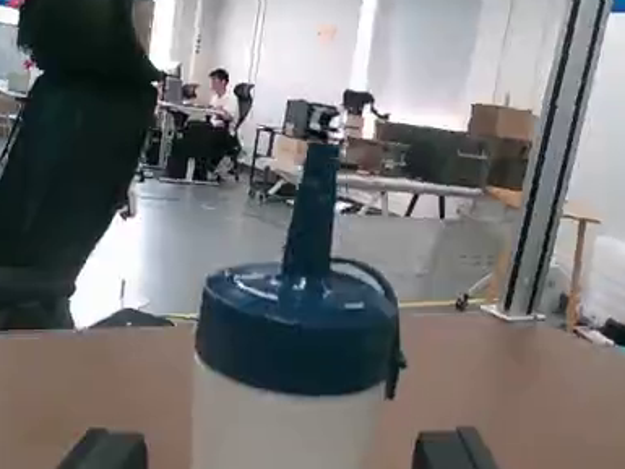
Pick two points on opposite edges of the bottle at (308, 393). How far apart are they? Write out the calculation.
Real span ≈ 4.9 cm
Opposite edges: (195, 378), (380, 404)
Span in pixels = √((380 - 195)² + (404 - 378)²) = 187 px
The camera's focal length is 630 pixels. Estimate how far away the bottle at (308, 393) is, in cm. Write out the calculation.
Distance = focal length × real span / span in pixels = 630 × 4.9 / 187 = 16.5 cm
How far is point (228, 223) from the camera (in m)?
4.819
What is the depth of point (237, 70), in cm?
647.5
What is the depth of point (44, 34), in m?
1.156
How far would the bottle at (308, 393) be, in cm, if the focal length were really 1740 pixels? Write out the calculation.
Distance = focal length × real span / span in pixels = 1740 × 4.9 / 187 = 45.6 cm
